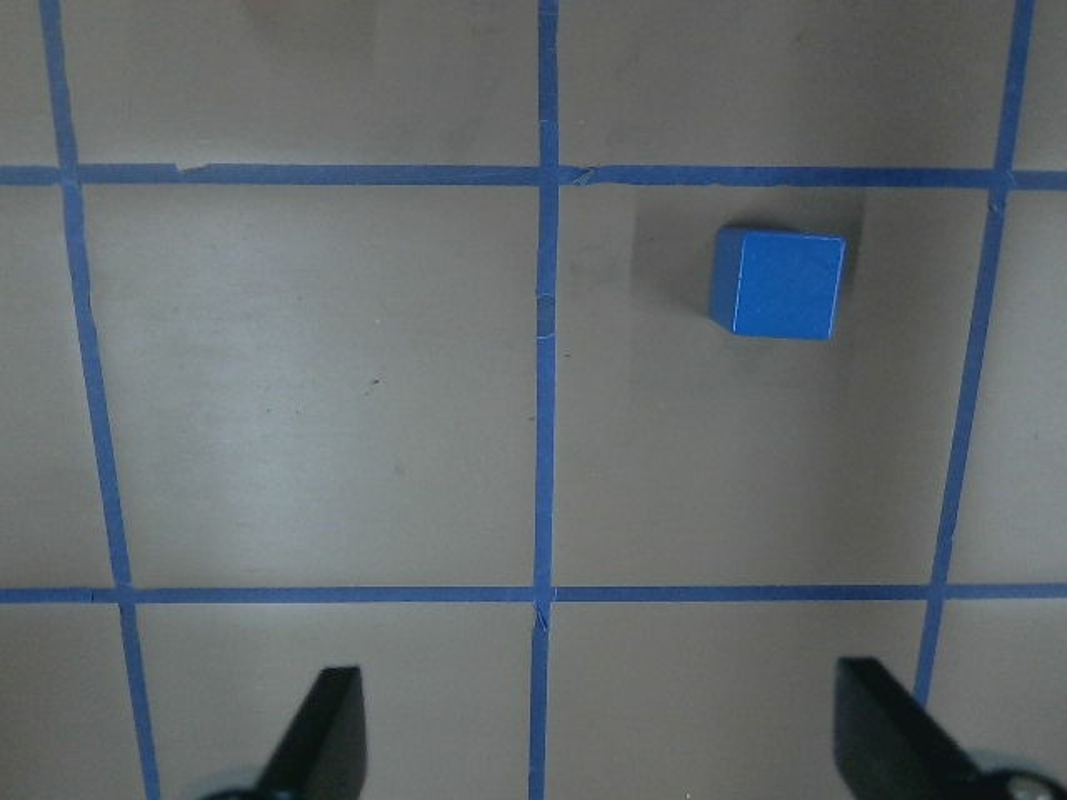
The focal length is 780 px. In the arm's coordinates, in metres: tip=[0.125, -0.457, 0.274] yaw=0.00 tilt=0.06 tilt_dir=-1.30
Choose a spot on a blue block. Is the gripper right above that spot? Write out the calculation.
Blue block: at (776, 282)
Where the gripper would land: (550, 417)
Offset right in the picture: about 0.106 m
Offset up in the picture: about 0.074 m
Picture right, in the arm's axes = (cos(yaw), sin(yaw)) = (cos(0.00), sin(0.00)) = (1.000, 0.000)
Picture up, in the arm's axes = (-sin(yaw), cos(yaw)) = (0.000, 1.000)
Move = offset right * picture right + offset up * picture up = 0.106 * (1.000, 0.000) + 0.074 * (0.000, 1.000) = (0.106, 0.074) m
Target = tip + move = (0.125, -0.457) + (0.106, 0.074) = (0.231, -0.383) m
Distance to move = sqrt(0.106^2 + 0.074^2) = 0.129 m
Lined up (within 0.02 m)? 0.129 >= 0.02, so no
